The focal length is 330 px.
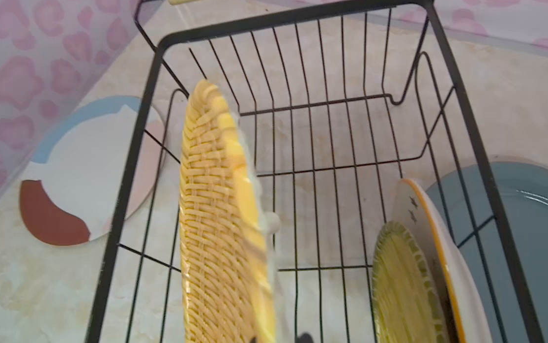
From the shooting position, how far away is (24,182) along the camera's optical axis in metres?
0.55

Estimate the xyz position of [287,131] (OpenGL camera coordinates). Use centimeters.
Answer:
(2.1, 5.5, -48.8)

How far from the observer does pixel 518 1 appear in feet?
1.48

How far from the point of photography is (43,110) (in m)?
0.65

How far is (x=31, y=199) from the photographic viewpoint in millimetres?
533

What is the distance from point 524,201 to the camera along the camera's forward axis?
367 mm

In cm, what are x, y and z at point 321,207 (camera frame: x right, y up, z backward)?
(6.2, -4.4, -42.4)

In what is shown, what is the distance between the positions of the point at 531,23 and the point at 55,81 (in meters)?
0.82

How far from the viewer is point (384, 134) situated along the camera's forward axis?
1.480ft

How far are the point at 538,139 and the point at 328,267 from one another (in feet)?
0.98

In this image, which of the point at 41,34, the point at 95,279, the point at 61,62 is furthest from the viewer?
the point at 61,62

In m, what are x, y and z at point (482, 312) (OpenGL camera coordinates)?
(0.103, -0.065, -0.162)

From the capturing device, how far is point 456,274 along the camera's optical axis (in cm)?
16.3

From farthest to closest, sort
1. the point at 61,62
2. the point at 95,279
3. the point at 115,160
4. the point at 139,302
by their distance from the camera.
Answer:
the point at 61,62 > the point at 115,160 > the point at 95,279 > the point at 139,302

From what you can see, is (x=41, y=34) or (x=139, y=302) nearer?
(x=139, y=302)

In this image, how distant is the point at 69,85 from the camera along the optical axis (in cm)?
67.6

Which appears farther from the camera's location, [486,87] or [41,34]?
[41,34]

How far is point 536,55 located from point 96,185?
2.199 feet

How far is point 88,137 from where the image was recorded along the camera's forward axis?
1.877ft

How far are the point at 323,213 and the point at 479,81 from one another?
0.28m

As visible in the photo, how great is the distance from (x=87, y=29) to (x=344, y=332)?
2.294 ft

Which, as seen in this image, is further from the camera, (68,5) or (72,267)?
(68,5)

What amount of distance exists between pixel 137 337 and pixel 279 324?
404mm
